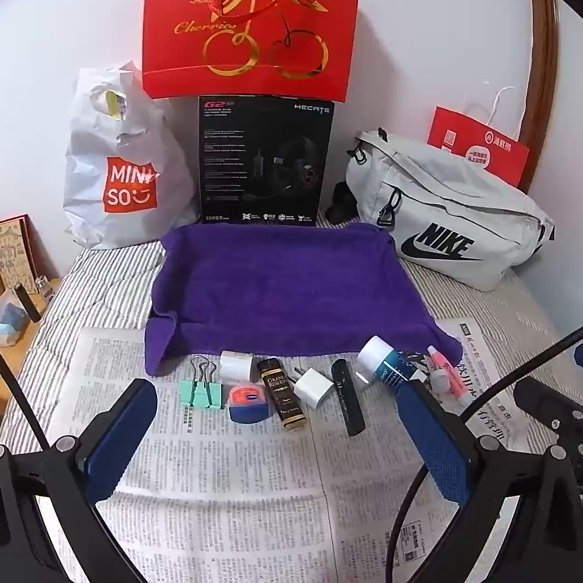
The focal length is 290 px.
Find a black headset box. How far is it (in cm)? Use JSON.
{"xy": [267, 161], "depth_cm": 42.9}
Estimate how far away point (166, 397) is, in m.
0.265
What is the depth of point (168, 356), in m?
0.296
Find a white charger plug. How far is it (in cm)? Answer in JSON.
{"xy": [314, 386], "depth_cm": 26.3}
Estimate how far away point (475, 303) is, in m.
0.406
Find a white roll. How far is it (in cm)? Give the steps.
Pixel: (236, 365)
Edge pixels: (219, 366), (251, 371)
Size in the image = √((251 - 219)² + (371 - 366)²) = 32 px
Actual size ≈ 3.2 cm
Distance = focal length · actual size / size in the image = 290 · 3.2 / 32 = 29.0 cm
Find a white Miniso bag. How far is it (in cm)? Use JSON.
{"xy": [119, 170], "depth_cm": 34.3}
